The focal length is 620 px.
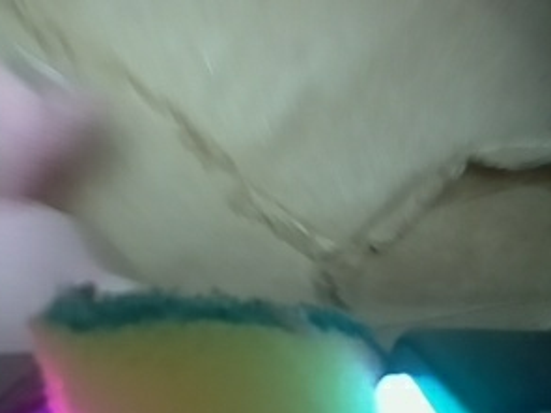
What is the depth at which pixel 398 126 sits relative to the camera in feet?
0.458

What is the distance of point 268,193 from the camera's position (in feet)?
0.451

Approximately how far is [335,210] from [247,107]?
3.0cm

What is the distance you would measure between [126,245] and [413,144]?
0.068 metres

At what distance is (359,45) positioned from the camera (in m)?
0.138

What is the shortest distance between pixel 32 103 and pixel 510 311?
0.384ft

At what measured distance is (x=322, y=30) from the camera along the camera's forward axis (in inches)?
5.38

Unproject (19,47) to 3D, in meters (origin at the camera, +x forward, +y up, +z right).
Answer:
(0.131, 0.035, -0.057)

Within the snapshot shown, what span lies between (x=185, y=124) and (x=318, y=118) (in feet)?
0.097

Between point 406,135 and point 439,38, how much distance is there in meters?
0.023

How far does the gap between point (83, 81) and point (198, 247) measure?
0.149 feet

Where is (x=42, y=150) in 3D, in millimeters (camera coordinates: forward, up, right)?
(134, 12, -52)

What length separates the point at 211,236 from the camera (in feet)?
0.451

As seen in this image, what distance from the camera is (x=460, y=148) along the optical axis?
0.462 feet

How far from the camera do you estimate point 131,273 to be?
0.137 m

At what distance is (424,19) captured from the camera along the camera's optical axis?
138 mm

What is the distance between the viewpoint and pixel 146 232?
137mm

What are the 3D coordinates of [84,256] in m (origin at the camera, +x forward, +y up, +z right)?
(0.136, -0.011, -0.042)
